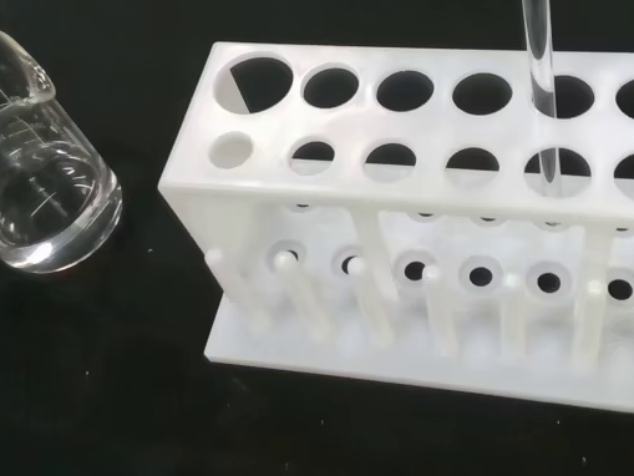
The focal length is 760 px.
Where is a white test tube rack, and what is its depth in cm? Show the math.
Pixel: (629, 294)
Endpoints: (471, 390), (481, 51)
Size in the image = √((481 − 471)² + (390 − 51)²) = 339 px
Physical size ≈ 13.1 cm
Depth = focal length × physical size ÷ size in the image = 760 × 13.1 ÷ 339 = 29.4 cm
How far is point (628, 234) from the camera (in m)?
0.32
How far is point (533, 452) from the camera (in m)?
0.29
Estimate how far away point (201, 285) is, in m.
0.35
